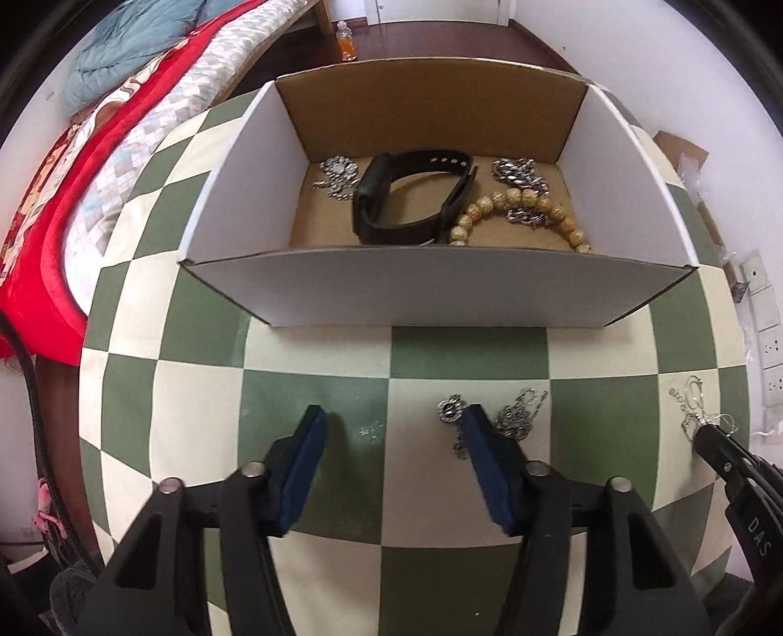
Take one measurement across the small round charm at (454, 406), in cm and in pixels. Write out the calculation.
Real size ≈ 1.3 cm
Edge pixels: (439, 418), (463, 400)
Size in pixels = √((463 - 439)² + (418 - 400)²) = 30 px
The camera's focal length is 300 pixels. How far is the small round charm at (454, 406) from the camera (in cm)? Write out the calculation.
Depth = focal length · real size / size in pixels = 300 · 1.3 / 30 = 13.0 cm
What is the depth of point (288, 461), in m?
0.081
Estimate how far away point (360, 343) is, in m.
0.134
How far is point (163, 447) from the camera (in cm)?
12.8
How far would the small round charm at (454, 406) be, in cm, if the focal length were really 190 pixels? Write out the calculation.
Depth = focal length · real size / size in pixels = 190 · 1.3 / 30 = 8.2 cm
